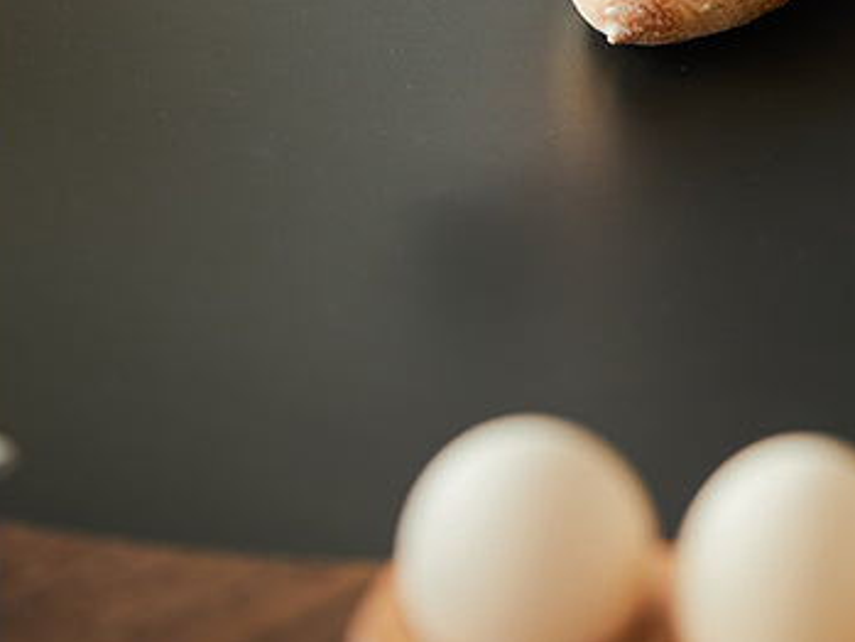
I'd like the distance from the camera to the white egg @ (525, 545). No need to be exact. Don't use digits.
Fifty-seven centimetres.
